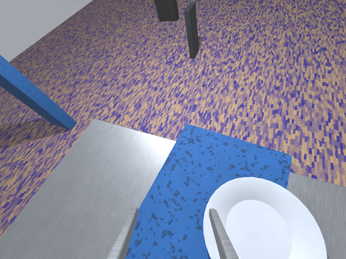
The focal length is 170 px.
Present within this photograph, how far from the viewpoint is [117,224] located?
0.34m

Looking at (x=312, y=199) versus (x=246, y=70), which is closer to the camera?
(x=312, y=199)

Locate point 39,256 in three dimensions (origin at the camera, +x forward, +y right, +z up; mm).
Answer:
(336, -269, -258)

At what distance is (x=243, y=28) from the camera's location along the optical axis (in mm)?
2305

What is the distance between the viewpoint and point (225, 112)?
61.81 inches

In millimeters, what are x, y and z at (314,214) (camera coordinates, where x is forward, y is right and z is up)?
(285, 243, -146)

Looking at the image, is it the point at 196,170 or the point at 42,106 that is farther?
the point at 42,106

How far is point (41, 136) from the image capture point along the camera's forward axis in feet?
6.23

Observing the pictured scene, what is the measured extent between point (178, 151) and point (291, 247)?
26.4 cm

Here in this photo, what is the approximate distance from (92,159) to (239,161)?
370mm

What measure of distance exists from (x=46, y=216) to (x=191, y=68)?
1.98 metres

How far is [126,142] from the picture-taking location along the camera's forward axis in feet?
1.49

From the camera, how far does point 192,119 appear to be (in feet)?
5.26

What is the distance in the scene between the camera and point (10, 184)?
160.9cm

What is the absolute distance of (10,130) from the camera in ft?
6.83

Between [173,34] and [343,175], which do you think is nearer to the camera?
[343,175]

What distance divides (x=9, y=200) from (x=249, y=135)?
2206 mm
